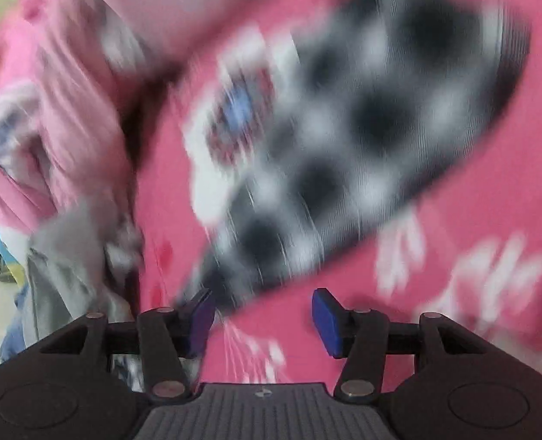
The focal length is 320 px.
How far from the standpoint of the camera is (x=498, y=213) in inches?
4.33

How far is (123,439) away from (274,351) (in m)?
0.154

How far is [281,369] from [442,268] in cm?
10.8

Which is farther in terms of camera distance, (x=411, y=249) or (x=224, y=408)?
(x=411, y=249)

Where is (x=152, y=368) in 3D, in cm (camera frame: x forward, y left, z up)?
(6.2, 2.6, -3.3)

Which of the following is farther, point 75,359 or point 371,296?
point 371,296

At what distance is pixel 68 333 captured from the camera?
72 mm

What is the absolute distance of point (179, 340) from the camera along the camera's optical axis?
3.24 inches

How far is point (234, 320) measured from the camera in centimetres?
22.4

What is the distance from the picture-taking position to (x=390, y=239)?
0.488 ft

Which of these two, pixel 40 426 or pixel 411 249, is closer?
pixel 40 426

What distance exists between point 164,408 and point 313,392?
0.029m

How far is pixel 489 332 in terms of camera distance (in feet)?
0.324

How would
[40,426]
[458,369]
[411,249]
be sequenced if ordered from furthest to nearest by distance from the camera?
[411,249] → [458,369] → [40,426]

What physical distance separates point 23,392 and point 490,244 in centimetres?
15.6

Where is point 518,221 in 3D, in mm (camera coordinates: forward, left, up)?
(103, -100, -1)

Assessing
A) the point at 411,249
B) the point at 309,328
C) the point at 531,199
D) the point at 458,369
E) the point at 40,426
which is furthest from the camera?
the point at 309,328

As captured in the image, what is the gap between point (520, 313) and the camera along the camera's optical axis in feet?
0.301

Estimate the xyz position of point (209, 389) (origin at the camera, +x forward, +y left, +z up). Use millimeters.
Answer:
(57, 12, -34)

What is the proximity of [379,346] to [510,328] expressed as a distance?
6.8cm

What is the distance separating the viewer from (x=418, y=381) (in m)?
0.056

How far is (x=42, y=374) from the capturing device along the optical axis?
0.050m
